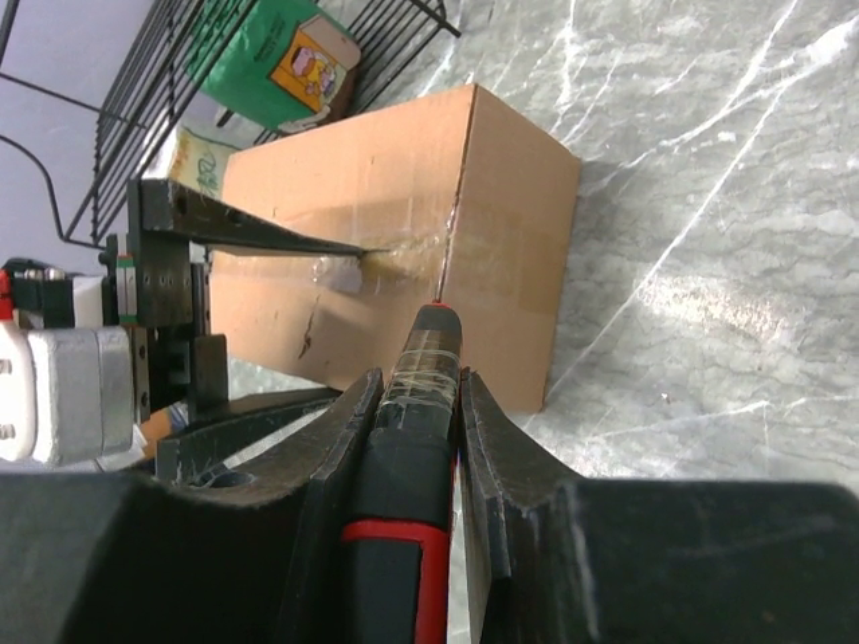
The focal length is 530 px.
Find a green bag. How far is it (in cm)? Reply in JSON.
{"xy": [285, 70], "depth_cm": 43.3}
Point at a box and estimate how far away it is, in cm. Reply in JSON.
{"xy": [443, 181], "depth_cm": 25.6}
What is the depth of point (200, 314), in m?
0.287
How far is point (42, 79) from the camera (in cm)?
64.5
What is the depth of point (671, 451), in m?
0.265
